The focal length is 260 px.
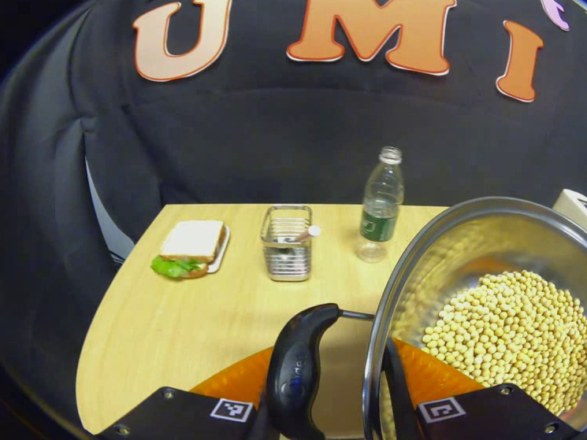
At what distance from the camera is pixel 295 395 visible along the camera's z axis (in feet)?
0.256

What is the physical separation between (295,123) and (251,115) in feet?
0.307

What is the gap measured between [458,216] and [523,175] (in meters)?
0.623

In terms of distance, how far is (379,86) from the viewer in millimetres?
405

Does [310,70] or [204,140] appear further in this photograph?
[204,140]

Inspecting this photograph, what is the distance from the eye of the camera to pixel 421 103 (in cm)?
41.1

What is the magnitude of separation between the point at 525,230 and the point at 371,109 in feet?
1.301

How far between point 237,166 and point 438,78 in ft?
1.617

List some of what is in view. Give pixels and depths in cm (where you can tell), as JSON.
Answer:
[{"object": "steel pot", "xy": [498, 245], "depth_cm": 16.2}, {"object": "water bottle", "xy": [380, 206]}, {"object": "wire basket", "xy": [287, 242]}, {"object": "plate", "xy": [221, 252]}]

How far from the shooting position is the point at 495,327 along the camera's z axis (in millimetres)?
132

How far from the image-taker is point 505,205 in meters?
0.142

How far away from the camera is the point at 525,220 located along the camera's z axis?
14.3cm

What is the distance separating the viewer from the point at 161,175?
1.993 feet

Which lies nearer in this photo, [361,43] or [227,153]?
[361,43]

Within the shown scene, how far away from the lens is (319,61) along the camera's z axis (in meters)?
0.387

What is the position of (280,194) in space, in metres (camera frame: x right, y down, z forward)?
(-0.034, -0.071, 0.620)

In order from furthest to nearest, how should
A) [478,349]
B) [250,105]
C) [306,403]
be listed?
[250,105]
[478,349]
[306,403]

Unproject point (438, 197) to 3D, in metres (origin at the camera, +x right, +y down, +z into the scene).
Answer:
(0.367, -0.069, 0.565)
